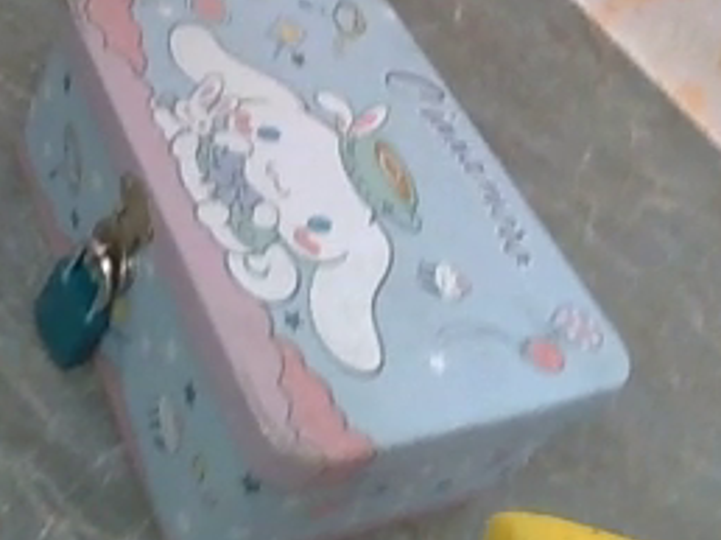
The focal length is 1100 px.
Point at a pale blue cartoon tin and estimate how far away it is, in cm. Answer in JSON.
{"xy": [350, 331], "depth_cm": 28.6}
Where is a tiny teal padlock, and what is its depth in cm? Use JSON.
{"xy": [90, 278], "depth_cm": 32.3}
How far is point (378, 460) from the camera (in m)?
0.270
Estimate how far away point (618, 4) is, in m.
0.635
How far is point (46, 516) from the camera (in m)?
0.301
